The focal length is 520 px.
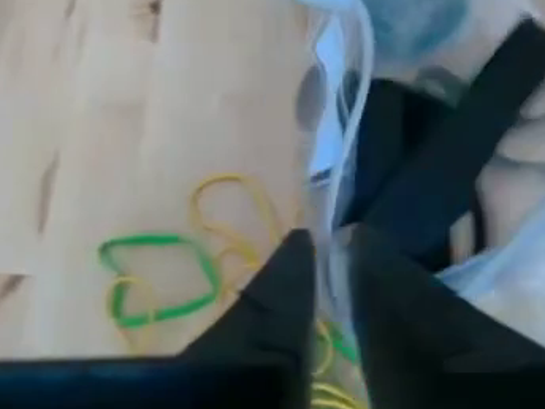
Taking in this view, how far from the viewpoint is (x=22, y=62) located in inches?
11.93

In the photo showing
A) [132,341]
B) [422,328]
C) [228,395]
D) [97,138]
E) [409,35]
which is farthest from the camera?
[409,35]

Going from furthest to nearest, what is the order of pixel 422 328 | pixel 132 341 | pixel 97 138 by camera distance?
pixel 97 138 > pixel 132 341 > pixel 422 328

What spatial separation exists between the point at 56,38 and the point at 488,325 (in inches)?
12.31

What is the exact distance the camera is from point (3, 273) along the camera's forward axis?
26.9 centimetres

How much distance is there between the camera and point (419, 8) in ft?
1.050

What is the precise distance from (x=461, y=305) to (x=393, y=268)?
1.5cm

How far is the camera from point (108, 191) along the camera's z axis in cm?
29.0

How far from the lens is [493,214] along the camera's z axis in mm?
325

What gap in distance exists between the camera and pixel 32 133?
0.292m

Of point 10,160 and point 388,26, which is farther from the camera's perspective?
point 388,26

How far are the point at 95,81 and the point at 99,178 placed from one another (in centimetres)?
6.1

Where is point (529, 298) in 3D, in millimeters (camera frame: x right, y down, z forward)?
(157, 57, 312)

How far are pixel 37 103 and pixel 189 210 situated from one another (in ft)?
0.352

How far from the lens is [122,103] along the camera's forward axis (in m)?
0.306

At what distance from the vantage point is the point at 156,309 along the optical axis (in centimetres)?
27.6

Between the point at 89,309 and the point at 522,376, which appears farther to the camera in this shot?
the point at 89,309

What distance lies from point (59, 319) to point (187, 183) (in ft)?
0.318

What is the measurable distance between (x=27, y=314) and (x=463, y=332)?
251 mm

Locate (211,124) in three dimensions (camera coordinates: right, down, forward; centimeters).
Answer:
(-3.7, -4.9, 31.1)

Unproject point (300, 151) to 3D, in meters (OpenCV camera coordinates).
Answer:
(0.017, -0.033, 0.316)

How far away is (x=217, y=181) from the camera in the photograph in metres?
0.302

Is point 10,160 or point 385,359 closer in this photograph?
point 385,359
